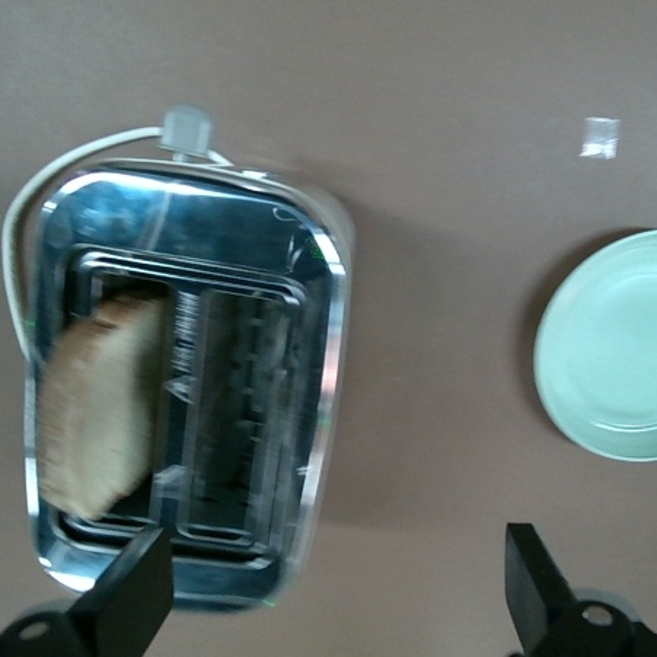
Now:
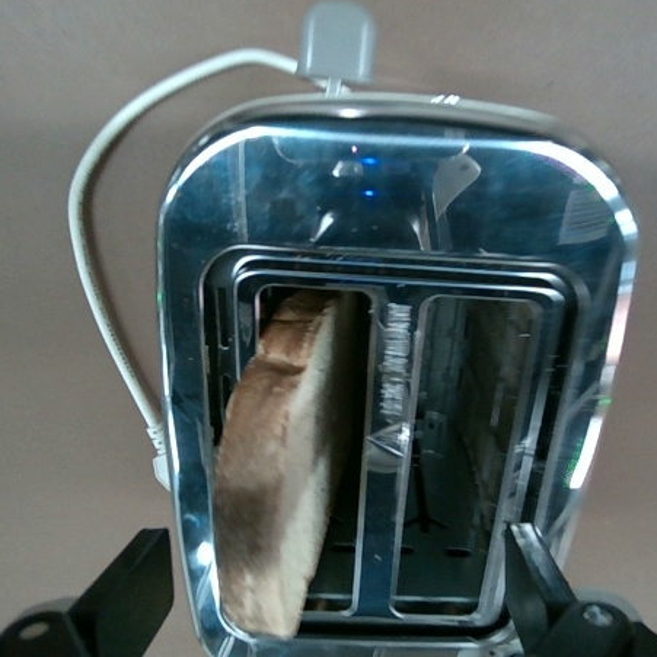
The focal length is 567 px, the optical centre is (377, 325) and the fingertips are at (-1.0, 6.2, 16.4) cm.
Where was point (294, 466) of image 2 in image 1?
[101, 389]
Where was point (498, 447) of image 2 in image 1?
[267, 413]
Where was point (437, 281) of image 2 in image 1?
[215, 281]
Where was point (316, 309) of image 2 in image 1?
[145, 298]
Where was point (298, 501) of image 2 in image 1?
[106, 420]
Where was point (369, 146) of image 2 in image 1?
[174, 191]
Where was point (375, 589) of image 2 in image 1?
[167, 509]
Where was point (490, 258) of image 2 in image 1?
[246, 268]
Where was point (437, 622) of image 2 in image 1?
[219, 545]
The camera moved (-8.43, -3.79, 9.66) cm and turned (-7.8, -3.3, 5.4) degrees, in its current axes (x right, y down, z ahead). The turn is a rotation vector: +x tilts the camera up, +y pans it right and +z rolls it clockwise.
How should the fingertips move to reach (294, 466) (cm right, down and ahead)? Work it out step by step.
Same point in image 1: (101, 389)
Lens distortion: small
Corrected for the turn = (101, 389) rotated by (7.8, 3.3, -5.4) degrees = (146, 334)
Shift in x = 146 − 294 = -148 px
Pixels from centre = 146 − 377 = -231 px
Depth = (focal length × move right − pixels from centre × move ahead) / shift = (567 × (-8.43) − (-231) × 9.66) / (-148) = (-4779.81 − (-2231.46)) / (-148) = -2548.35 / (-148) = 17.2 cm
Right of the camera = (x − centre x) × depth / focal length = (294 − 377) × 17.2 / 567 = -2.5 cm
Down from the camera = (y − centre y) × depth / focal length = (466 − 325) × 17.2 / 567 = 4.3 cm
Offset = (right, down, depth) − fingertips = (-2.5, 4.3, 17.2) − (-1.0, 6.2, 16.4) = (-1.5, -1.9, 0.8) cm
Between the fingers? no
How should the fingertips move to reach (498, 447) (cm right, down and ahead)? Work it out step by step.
Same point in image 1: (267, 413)
Lens distortion: small
Corrected for the turn = (267, 413) rotated by (7.8, 3.3, -5.4) degrees = (307, 343)
Shift in x = 307 − 498 = -191 px
Pixels from centre = 307 − 377 = -70 px
Depth = (focal length × move right − pixels from centre × move ahead) / shift = (567 × (-8.43) − (-70) × 9.66) / (-191) = (-4779.81 − (-676.2)) / (-191) = -4103.61 / (-191) = 21.5 cm
Right of the camera = (x − centre x) × depth / focal length = (498 − 377) × 21.5 / 567 = 4.6 cm
Down from the camera = (y − centre y) × depth / focal length = (447 − 325) × 21.5 / 567 = 4.6 cm
Offset = (right, down, depth) − fingertips = (4.6, 4.6, 21.5) − (-1.0, 6.2, 16.4) = (5.6, -1.6, 5.1) cm
Between the fingers? no
